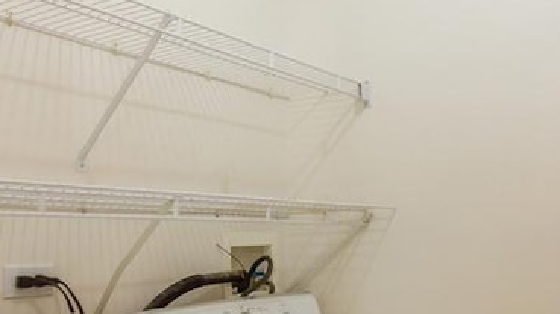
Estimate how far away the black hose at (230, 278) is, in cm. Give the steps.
Edge pixels: (145, 306), (274, 285)
True size ≈ 39.6 cm
Size in the image = √((274 - 145)² + (306 - 285)²) = 131 px
Focal length ≈ 660 px
Distance from the camera = focal length · true size / size in the image = 660 · 39.6 / 131 = 199.5 cm
